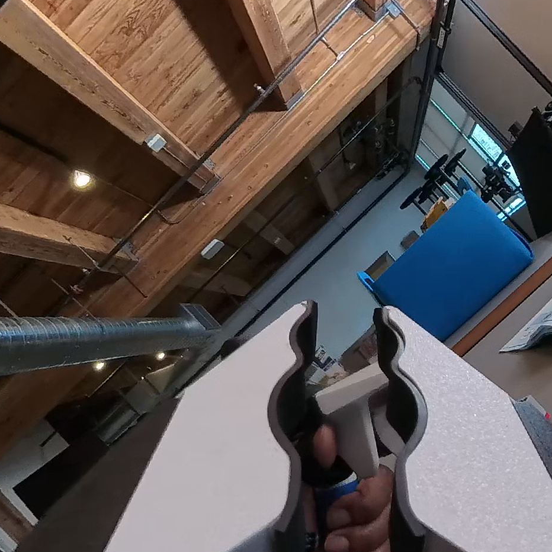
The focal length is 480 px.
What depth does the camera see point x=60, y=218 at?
451.1 cm
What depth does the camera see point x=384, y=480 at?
29.8 cm
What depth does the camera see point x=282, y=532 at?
6.6 cm
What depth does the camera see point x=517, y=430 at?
7.9 cm
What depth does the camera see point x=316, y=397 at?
28.1 cm
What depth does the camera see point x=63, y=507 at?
7.4 cm
